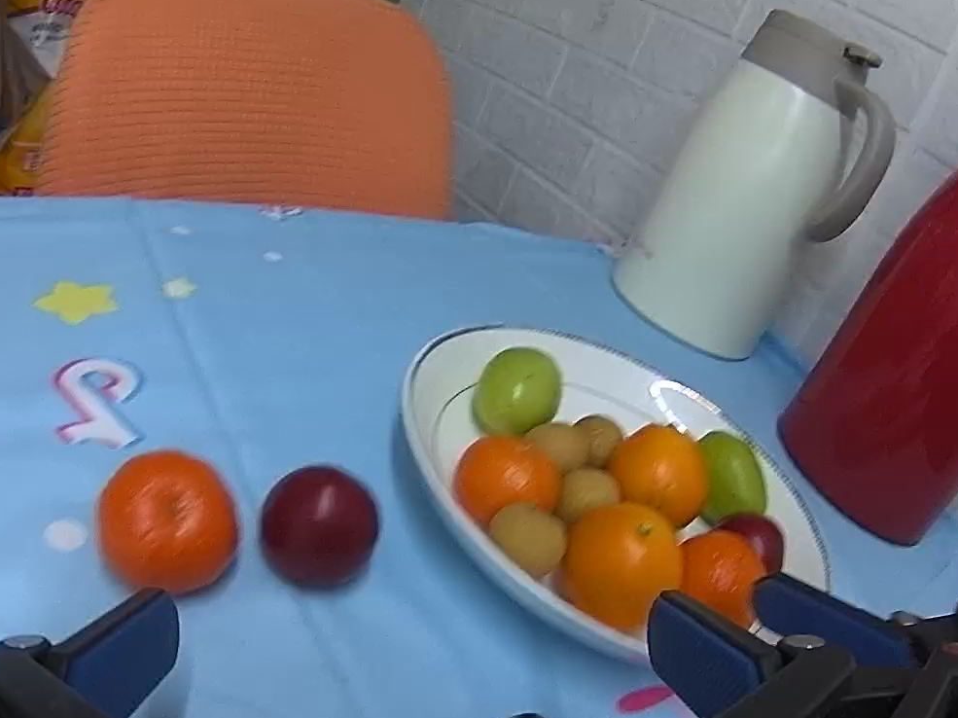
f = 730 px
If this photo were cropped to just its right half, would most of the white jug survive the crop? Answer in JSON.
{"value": "yes"}
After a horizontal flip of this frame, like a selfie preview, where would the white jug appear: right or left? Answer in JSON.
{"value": "left"}
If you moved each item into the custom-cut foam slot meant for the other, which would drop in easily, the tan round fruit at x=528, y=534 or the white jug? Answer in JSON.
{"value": "the tan round fruit"}
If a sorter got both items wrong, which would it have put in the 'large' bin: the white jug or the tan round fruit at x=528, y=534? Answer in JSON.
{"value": "the tan round fruit"}
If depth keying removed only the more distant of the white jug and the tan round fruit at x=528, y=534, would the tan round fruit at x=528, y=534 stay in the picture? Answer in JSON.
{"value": "yes"}
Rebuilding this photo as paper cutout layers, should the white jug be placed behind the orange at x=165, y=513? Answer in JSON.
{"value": "yes"}
